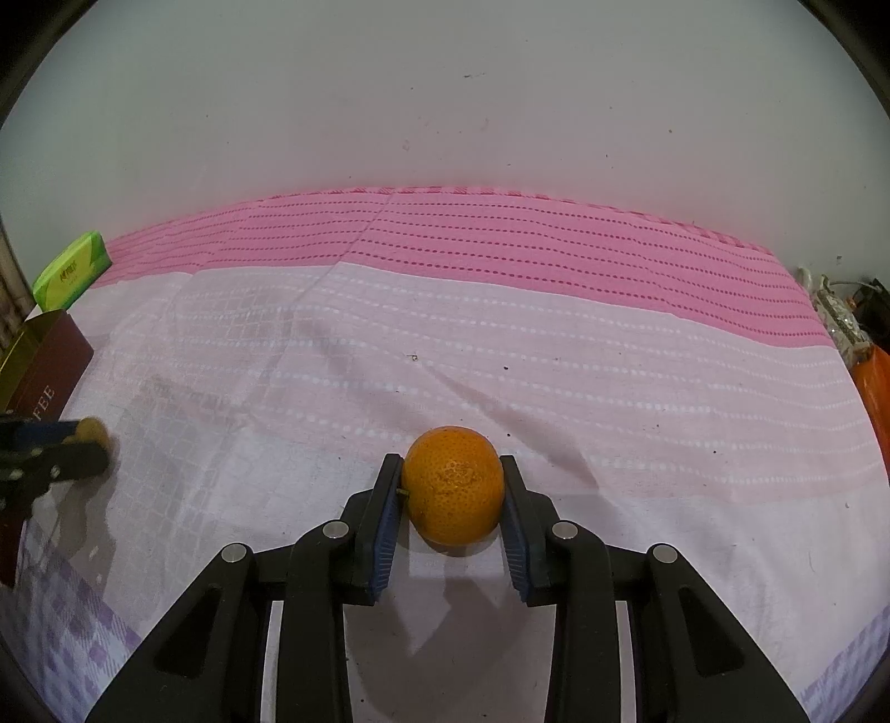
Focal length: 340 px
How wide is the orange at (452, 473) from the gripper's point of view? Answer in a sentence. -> The span of the orange at (452, 473) from edge to edge is 1.2 inches.
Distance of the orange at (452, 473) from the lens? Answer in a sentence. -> The image puts the orange at (452, 473) at a depth of 3.6 inches.
